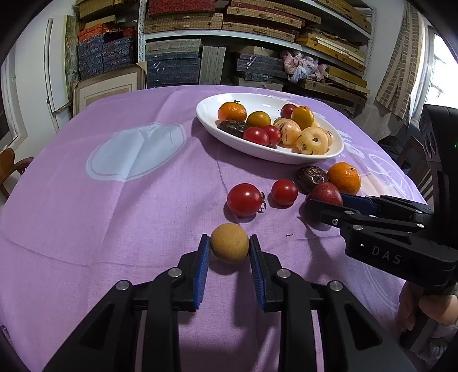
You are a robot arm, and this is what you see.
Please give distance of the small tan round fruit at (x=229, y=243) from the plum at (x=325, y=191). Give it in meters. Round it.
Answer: 0.10 m
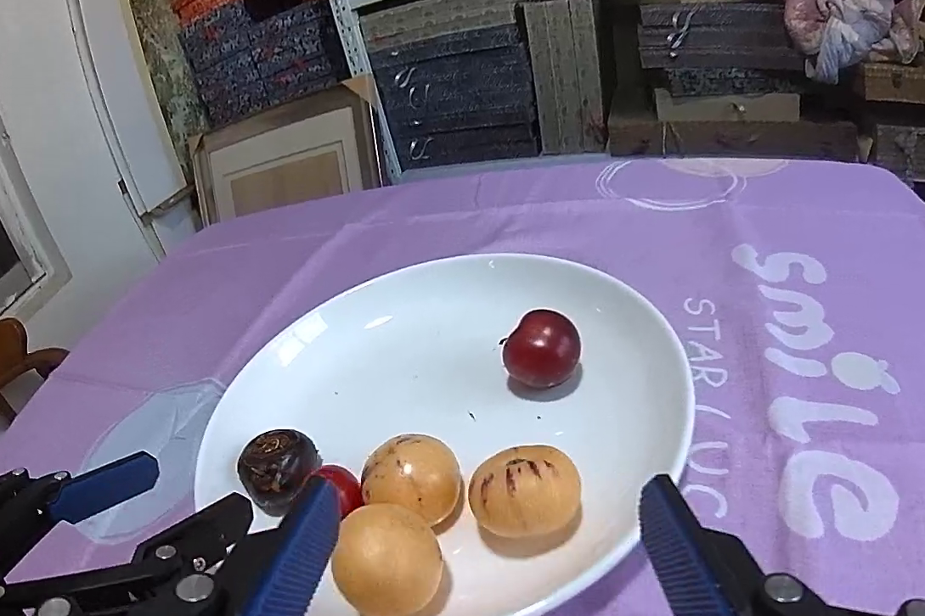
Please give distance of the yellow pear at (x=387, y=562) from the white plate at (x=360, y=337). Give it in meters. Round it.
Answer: 0.20 m
